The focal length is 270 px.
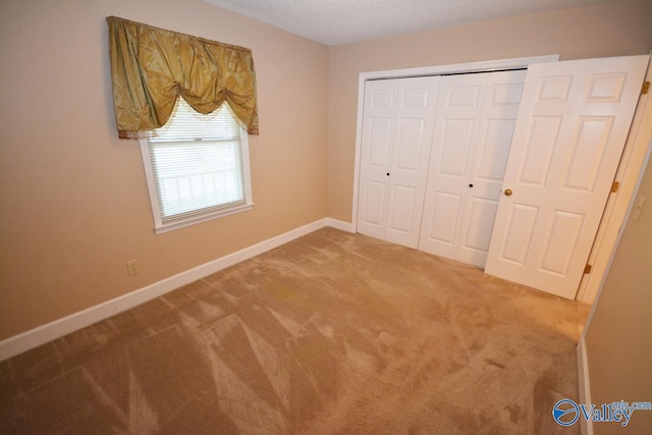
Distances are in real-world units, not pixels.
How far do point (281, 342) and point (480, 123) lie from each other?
9.26ft

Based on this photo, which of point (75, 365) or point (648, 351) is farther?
point (75, 365)

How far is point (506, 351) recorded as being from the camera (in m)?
1.93

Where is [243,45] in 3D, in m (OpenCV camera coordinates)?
(-0.81, -1.69, 2.67)

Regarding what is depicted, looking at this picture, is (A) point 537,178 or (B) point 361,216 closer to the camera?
(A) point 537,178

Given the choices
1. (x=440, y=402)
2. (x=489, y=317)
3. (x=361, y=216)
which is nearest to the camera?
(x=440, y=402)

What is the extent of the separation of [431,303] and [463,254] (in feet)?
3.44

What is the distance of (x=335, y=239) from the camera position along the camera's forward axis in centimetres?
382

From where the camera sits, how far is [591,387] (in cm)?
152

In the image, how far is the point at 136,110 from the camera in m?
2.01

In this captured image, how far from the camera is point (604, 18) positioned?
2.14 meters

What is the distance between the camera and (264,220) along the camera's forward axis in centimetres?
335

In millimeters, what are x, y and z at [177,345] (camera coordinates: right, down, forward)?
(-1058, 916, 1939)

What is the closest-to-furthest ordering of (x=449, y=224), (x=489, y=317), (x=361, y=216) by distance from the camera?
(x=489, y=317) → (x=449, y=224) → (x=361, y=216)

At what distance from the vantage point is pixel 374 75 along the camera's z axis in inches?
132

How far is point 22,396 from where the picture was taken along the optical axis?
1.56 meters

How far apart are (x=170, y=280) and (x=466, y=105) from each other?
136 inches

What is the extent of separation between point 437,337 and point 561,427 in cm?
76

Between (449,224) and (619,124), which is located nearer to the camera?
(619,124)

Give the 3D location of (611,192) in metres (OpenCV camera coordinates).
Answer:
(2.36, -0.21, 2.24)

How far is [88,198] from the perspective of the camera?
6.50ft

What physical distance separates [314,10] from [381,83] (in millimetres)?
1210

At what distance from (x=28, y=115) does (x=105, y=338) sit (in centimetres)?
156
